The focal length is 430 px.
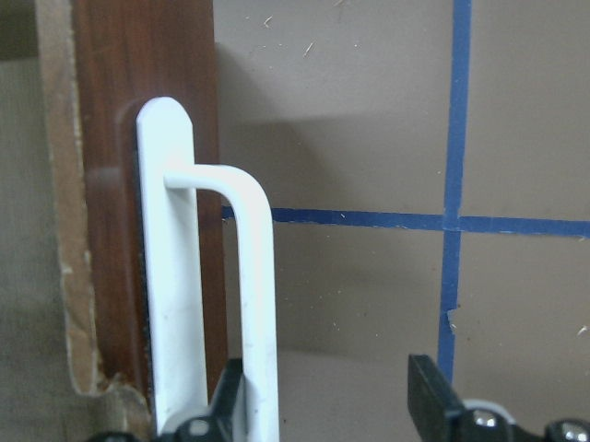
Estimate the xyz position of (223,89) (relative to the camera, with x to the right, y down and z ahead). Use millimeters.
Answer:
(-54, -91, 300)

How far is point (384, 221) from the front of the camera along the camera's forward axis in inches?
10.83

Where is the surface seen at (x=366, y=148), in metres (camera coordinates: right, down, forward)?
(0.042, -0.045, 0.274)

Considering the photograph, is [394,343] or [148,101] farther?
[394,343]

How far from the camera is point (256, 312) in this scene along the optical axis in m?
0.137

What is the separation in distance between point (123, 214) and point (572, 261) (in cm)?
24.1

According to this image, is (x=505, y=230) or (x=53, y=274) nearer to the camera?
(x=53, y=274)

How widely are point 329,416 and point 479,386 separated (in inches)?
4.09

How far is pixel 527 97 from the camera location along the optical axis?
0.243 m

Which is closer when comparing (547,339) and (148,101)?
(148,101)

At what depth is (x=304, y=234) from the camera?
0.960 ft

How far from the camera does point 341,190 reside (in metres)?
0.281

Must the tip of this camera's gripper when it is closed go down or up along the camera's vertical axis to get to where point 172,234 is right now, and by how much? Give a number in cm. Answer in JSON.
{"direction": "up", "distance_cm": 5.5}

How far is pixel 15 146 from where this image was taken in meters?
0.179

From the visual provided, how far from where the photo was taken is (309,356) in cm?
30.0

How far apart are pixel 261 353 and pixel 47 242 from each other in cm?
11.1

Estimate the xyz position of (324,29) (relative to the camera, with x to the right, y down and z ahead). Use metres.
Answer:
(0.016, -0.121, 0.274)

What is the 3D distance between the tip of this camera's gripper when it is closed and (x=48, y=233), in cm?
13.3

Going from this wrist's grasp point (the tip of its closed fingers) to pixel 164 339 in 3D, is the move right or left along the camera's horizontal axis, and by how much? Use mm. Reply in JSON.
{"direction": "left", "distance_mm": 55}

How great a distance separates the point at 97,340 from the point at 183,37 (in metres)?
0.107

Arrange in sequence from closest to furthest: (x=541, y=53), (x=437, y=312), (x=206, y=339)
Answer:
(x=206, y=339) < (x=541, y=53) < (x=437, y=312)

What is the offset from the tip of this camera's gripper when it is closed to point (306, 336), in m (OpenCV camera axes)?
(-0.007, 0.023, 0.140)

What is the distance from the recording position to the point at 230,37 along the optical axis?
29.4 centimetres

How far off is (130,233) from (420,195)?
18.7 cm

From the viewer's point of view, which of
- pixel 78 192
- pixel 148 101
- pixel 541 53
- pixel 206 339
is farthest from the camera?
pixel 541 53

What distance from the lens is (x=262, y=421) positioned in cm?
14.2
